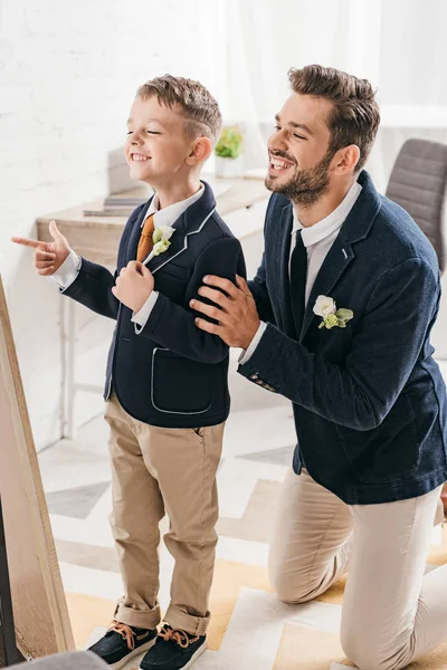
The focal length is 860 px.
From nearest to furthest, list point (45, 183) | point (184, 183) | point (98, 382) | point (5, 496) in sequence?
1. point (5, 496)
2. point (184, 183)
3. point (45, 183)
4. point (98, 382)

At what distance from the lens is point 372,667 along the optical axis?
5.76 ft

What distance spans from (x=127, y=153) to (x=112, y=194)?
1500mm

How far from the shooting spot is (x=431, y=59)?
12.0 ft

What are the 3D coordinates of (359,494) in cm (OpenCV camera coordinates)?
(27, 32, 172)

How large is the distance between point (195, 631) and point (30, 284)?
4.26 ft

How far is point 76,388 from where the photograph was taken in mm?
2904

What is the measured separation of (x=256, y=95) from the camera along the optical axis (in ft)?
12.9

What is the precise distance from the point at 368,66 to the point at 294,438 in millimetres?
1718

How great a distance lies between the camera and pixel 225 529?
238cm

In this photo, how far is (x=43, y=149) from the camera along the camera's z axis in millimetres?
2633

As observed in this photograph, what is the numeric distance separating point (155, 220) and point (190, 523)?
1.99 feet

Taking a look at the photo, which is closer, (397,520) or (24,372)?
(397,520)

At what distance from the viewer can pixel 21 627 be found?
1512mm

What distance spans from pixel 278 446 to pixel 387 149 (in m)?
1.55

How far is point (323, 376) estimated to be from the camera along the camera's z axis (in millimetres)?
1595

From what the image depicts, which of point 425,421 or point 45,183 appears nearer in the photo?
point 425,421

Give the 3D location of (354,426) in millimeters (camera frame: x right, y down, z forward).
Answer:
(246, 170, 1610)

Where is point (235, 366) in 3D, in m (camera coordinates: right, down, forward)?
(0.05, 0.14, 3.86)

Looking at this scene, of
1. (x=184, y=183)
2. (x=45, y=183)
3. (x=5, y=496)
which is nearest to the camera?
(x=5, y=496)

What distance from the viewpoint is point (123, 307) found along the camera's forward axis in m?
1.68

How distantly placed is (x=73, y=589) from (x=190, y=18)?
2.42 m
